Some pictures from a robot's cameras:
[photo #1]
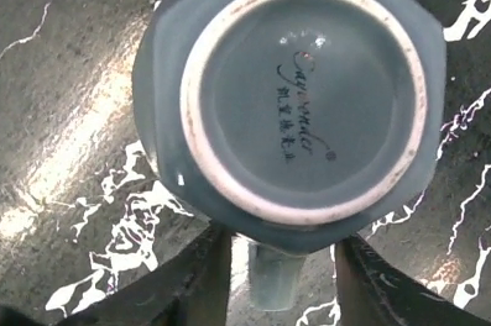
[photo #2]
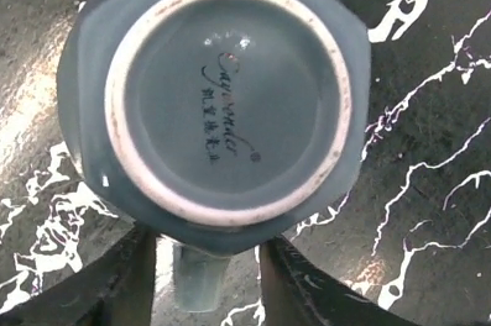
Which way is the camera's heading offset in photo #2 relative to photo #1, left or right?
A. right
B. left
A
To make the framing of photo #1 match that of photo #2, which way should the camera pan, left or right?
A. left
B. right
B
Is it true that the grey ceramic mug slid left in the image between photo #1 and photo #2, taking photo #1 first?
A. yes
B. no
A
